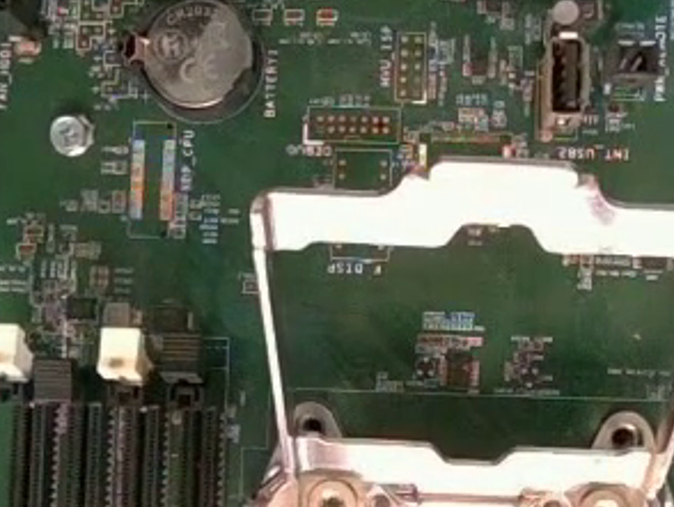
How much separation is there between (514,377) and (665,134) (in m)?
0.052

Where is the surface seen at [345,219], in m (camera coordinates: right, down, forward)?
(0.002, -0.006, 0.163)

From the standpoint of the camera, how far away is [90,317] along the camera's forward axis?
6.64 inches

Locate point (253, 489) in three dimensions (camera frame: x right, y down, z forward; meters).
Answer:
(-0.015, 0.042, 0.161)

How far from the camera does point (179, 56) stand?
167mm

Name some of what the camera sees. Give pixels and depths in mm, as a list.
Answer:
- cpu cover [335,216]: 163 mm
- round coin battery [193,60]: 167 mm
- green motherboard [429,51]: 168 mm

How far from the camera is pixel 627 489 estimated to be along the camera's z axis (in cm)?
14.9

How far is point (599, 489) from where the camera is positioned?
14.8 centimetres

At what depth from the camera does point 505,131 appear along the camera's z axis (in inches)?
6.49

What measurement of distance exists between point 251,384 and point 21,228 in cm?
5.2

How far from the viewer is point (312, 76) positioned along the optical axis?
17.0 cm

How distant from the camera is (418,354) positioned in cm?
16.2

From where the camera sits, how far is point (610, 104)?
0.162 m

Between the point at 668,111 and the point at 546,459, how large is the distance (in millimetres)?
67

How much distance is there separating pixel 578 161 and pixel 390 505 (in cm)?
7.0
